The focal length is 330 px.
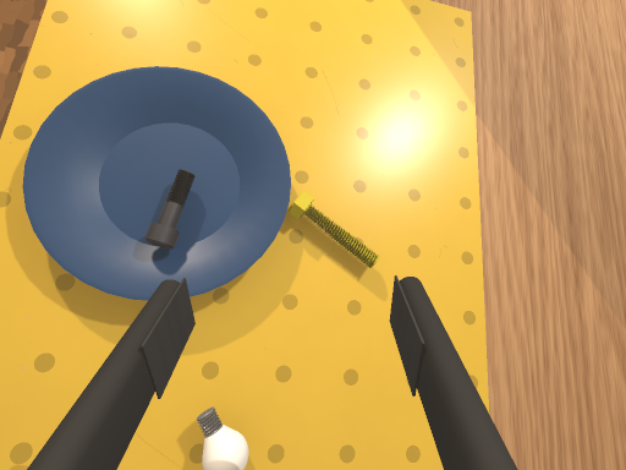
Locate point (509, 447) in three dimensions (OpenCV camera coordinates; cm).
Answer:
(14.9, 16.2, 25.2)

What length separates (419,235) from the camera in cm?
27.3

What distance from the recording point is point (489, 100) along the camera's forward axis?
0.32 m

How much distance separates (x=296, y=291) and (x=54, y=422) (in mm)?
164

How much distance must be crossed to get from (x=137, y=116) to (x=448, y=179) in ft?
0.83

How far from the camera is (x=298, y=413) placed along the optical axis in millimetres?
224

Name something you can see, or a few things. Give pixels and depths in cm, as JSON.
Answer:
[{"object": "plate", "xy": [131, 171], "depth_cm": 23.2}, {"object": "bulb", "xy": [221, 444], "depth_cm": 19.0}, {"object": "bolt", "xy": [335, 231], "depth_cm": 24.5}]

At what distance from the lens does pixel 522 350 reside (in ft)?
0.89

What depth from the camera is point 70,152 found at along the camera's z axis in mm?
219

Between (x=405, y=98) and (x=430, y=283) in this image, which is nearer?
(x=430, y=283)

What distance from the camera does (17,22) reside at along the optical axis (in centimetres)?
118.6

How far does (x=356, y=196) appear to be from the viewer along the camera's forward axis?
26.9 cm

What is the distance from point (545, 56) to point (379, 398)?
1.269ft

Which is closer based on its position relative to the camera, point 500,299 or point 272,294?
point 272,294

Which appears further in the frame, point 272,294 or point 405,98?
point 405,98

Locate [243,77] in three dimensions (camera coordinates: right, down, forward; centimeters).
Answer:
(-5.7, -12.9, 27.1)

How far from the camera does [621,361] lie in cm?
29.0

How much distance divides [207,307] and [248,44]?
218 millimetres
